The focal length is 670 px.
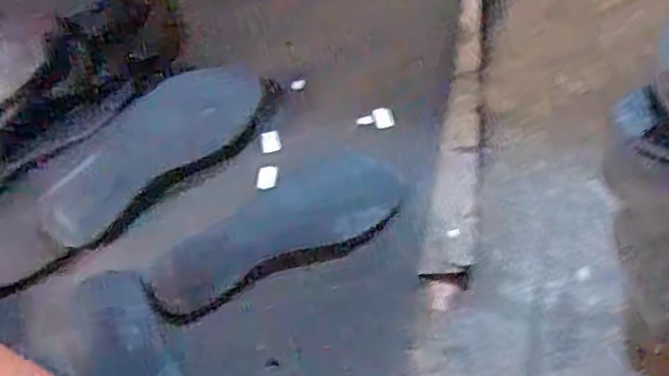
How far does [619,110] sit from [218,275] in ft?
1.35

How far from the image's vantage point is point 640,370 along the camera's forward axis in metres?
0.56

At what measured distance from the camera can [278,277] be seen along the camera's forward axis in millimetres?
621

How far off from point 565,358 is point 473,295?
0.09 metres

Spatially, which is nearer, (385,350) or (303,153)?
(385,350)

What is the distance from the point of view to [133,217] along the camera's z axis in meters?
0.66

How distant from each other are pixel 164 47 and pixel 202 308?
29.4cm

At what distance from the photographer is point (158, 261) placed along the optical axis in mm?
631

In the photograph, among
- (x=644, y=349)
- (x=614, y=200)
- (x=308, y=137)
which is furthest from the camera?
(x=308, y=137)

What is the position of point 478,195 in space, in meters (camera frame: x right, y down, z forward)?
(0.139, 0.008, 0.648)

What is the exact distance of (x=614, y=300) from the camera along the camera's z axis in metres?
0.59

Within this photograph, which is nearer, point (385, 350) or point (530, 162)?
point (385, 350)

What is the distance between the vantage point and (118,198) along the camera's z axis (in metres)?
0.67

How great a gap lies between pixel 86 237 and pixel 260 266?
17.5cm

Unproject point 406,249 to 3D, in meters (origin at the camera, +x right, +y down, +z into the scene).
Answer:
(0.067, 0.058, 0.624)

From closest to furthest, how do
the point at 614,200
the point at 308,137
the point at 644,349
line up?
the point at 644,349
the point at 614,200
the point at 308,137

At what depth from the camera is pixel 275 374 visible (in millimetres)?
575

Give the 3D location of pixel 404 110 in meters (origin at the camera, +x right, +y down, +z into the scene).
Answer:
(0.073, -0.081, 0.701)

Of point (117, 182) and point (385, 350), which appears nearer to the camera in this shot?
point (385, 350)

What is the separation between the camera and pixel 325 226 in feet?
2.10

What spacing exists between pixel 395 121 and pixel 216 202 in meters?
0.20

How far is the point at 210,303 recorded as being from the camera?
0.61 metres

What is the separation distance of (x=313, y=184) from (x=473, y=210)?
0.16 meters
